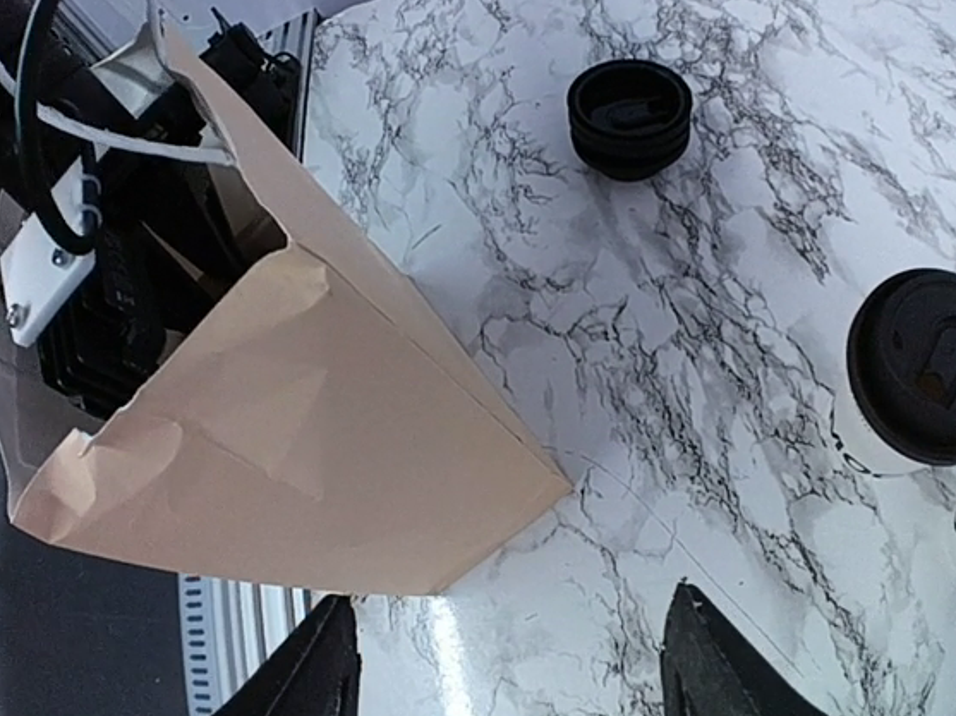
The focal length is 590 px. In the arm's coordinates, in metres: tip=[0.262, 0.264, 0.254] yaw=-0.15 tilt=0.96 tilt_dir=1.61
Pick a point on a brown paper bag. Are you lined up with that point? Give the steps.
Brown paper bag: pixel (297, 416)
Spot straight below the gripper: (621, 610)
Offset right in the image: about -0.060 m
Offset up in the image: about 0.051 m
Image right, in the arm's axes = (cos(yaw), sin(yaw)) = (cos(-0.15), sin(-0.15)) = (0.989, -0.149)
Image up, in the arm's axes = (-sin(yaw), cos(yaw)) = (0.149, 0.989)
Move = offset right * image right + offset up * image up = -0.060 * (0.989, -0.149) + 0.051 * (0.149, 0.989) = (-0.052, 0.059) m
Goal = tip + move = (0.262, 0.264) + (-0.052, 0.059) = (0.210, 0.323) m
Distance to move = sqrt((-0.052)^2 + 0.059^2) = 0.079 m
Lined up (within 0.02 m)? 0.079 >= 0.02, so no
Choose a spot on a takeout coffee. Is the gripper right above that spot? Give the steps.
Takeout coffee: pixel (934, 368)
Spot straight below the gripper: (621, 610)
Offset right in the image: about 0.149 m
Offset up in the image: about 0.076 m
Image right, in the arm's axes = (cos(yaw), sin(yaw)) = (cos(-0.15), sin(-0.15)) = (0.989, -0.149)
Image up, in the arm's axes = (-sin(yaw), cos(yaw)) = (0.149, 0.989)
Move = offset right * image right + offset up * image up = 0.149 * (0.989, -0.149) + 0.076 * (0.149, 0.989) = (0.159, 0.053) m
Goal = tip + move = (0.262, 0.264) + (0.159, 0.053) = (0.421, 0.317) m
Distance to move = sqrt(0.159^2 + 0.053^2) = 0.168 m
Lined up (within 0.02 m)? 0.168 >= 0.02, so no
